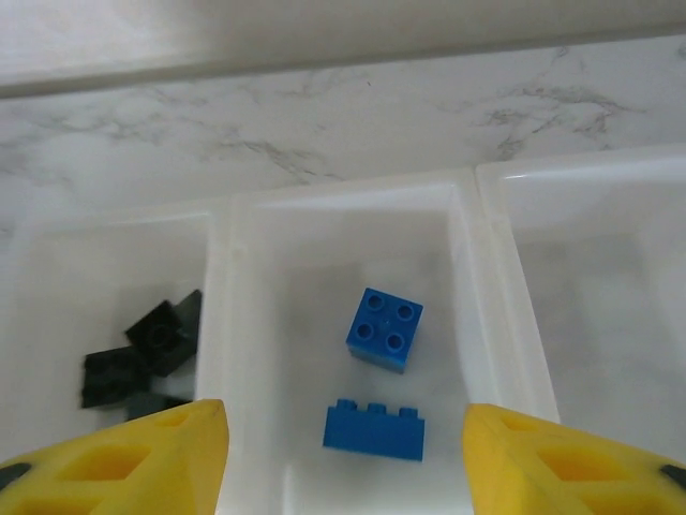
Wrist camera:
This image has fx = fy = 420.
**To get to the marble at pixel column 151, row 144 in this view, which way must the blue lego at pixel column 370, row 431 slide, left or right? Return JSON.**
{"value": "left"}

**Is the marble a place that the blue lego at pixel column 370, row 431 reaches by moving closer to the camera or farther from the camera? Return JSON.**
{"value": "farther"}

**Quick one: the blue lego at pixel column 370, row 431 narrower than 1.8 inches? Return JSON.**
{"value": true}

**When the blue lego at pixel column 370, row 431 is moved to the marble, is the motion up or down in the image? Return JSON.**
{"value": "up"}

